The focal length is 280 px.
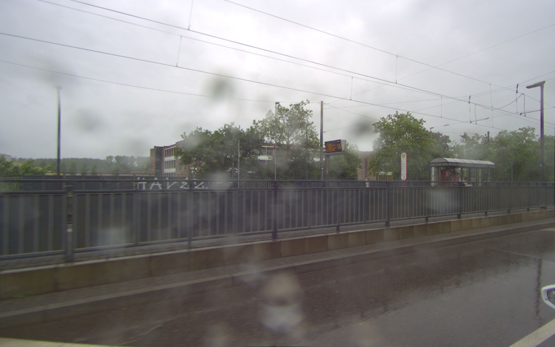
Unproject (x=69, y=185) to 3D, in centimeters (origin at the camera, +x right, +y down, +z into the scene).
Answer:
(-968, 43, 1311)

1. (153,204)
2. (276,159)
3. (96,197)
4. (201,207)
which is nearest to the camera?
(153,204)

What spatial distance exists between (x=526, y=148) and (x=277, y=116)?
2330 inches

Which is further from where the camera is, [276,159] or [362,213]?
[276,159]

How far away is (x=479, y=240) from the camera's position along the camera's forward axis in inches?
267

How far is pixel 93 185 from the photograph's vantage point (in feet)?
44.5

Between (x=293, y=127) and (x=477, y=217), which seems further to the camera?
(x=293, y=127)

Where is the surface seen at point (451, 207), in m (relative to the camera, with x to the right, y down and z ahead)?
(4.56, 0.81, 7.56)

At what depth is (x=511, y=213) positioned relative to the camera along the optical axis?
9.13m

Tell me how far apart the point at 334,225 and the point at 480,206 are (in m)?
5.55

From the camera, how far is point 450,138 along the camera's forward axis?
196 feet

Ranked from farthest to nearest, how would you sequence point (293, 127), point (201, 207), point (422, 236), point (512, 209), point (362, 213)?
point (293, 127)
point (512, 209)
point (422, 236)
point (362, 213)
point (201, 207)

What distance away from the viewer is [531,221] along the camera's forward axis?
873 centimetres

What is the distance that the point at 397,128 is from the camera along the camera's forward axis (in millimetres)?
43148

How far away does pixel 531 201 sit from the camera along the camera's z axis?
10.1 metres

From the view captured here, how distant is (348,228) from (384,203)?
1.16 metres

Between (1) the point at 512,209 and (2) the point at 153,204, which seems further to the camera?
(1) the point at 512,209

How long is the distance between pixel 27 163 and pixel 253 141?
23.2m

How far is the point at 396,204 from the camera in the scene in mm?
6458

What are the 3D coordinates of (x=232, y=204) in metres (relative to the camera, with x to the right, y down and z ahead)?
(-0.74, 0.42, 4.43)

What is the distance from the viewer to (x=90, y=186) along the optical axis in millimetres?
13483

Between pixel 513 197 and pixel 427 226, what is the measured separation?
16.4ft

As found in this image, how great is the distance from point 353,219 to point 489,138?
7694 centimetres
